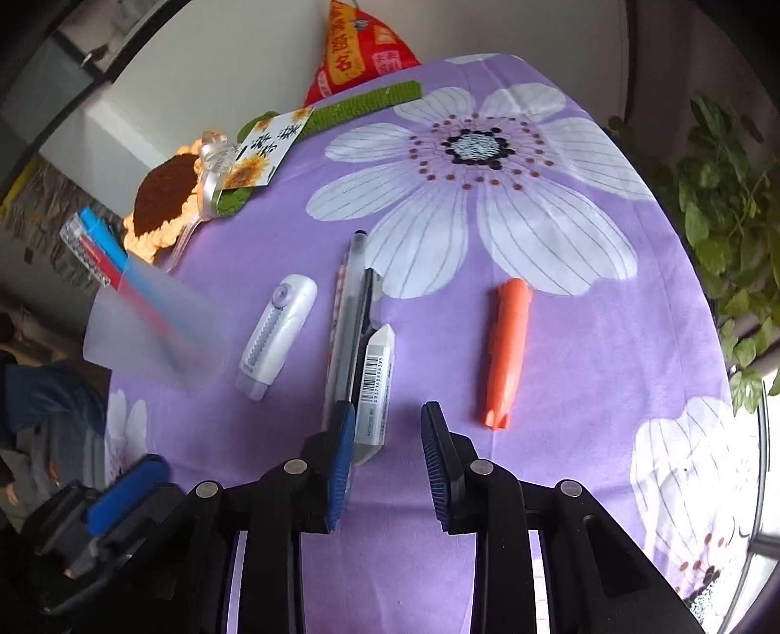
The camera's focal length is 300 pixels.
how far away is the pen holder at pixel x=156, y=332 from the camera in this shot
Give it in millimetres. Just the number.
138
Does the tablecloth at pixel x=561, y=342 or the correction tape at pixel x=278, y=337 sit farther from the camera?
correction tape
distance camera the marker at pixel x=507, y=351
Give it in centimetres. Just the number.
11.9
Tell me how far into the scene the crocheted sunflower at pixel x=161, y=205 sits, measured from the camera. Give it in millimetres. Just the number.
249
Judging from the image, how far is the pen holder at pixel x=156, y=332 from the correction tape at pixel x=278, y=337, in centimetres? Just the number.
7.7
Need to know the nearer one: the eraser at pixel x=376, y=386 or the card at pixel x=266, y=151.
eraser
